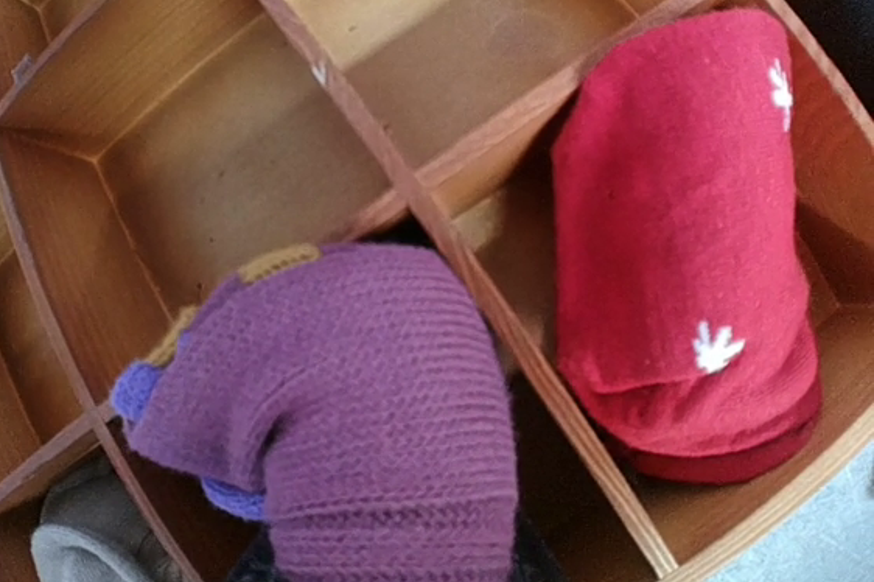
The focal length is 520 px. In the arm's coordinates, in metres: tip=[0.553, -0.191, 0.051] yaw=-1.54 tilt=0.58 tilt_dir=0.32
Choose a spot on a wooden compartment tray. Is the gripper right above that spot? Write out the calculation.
Wooden compartment tray: at (187, 66)
Where the gripper would land: (394, 512)
Gap right in the image ≈ -0.069 m
Gap up in the image ≈ 0.112 m
Image right, in the arm's axes = (cos(yaw), sin(yaw)) = (cos(-1.54), sin(-1.54)) = (0.031, -1.000)
Image up, in the arm's axes = (-sin(yaw), cos(yaw)) = (1.000, 0.031)
Move = gap right · image right + gap up · image up = -0.069 · (0.031, -1.000) + 0.112 · (1.000, 0.031) = (0.110, 0.072) m
Target = tip + move = (0.553, -0.191) + (0.110, 0.072) = (0.663, -0.119) m
Length of the move = √(0.110² + 0.072²) = 0.131 m
Lined up (within 0.02 m)? 0.131 ≥ 0.02, so no
